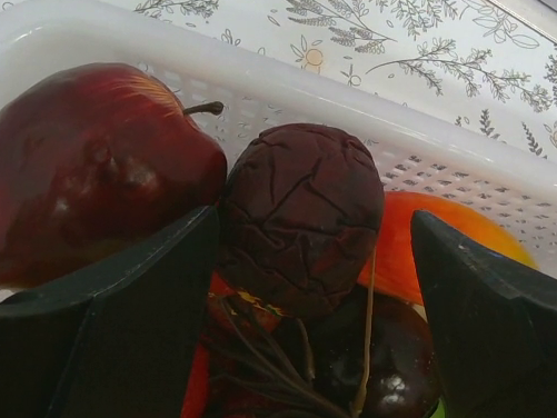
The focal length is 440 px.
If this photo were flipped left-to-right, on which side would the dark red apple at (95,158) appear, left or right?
right
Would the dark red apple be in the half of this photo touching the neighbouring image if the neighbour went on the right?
no
